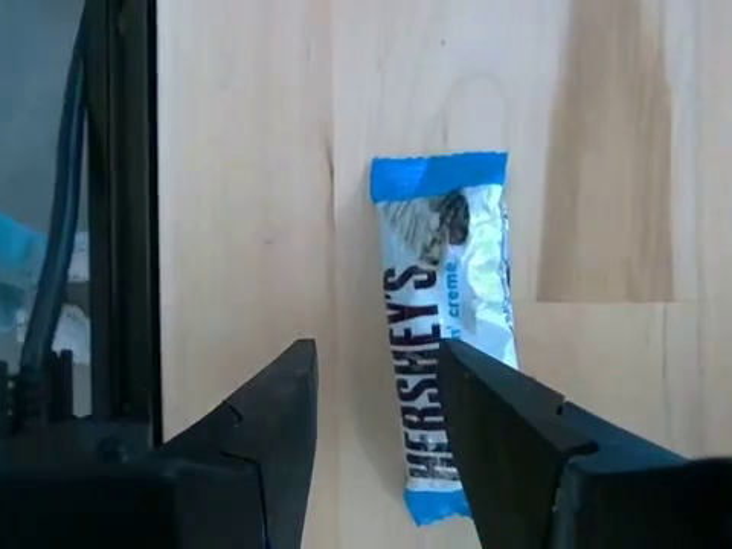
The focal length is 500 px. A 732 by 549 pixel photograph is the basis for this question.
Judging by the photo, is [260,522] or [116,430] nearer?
[260,522]

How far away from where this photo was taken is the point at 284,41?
0.135 metres

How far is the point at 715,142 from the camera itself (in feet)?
0.399

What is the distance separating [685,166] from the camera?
0.402ft

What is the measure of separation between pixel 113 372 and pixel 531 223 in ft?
0.401

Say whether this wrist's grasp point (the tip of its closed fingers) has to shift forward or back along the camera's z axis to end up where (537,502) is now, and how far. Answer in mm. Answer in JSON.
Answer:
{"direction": "back", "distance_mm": 43}

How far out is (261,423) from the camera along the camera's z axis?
6.7 cm

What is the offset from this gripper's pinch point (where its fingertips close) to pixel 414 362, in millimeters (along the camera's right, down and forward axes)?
(7, 3, 11)

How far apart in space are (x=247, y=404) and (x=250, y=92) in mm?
97

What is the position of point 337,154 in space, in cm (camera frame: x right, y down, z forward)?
(-0.8, -3.2, 13.3)

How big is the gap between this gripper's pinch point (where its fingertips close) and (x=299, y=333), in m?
0.034

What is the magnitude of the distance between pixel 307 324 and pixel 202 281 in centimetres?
3.3

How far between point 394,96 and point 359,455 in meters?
0.096

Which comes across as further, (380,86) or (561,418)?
(380,86)

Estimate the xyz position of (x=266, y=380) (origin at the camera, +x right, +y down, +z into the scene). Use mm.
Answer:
(-17, 18, 81)

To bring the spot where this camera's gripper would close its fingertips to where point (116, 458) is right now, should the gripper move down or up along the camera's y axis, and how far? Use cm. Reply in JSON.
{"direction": "down", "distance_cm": 3.3}

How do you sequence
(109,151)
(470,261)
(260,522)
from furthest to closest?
(109,151) > (470,261) > (260,522)

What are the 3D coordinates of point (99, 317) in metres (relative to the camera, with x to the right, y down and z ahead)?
(-0.077, 0.013, 0.139)

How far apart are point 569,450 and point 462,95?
9.5cm

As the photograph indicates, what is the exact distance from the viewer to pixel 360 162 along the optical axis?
0.435 ft

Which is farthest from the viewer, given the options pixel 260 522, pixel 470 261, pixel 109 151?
pixel 109 151

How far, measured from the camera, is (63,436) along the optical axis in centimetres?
11.6

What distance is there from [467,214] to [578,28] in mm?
56

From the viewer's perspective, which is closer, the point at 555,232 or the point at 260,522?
the point at 260,522

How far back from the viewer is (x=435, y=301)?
4.65 inches

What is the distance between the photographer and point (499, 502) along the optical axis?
0.078 m

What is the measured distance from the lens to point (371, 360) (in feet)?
0.432
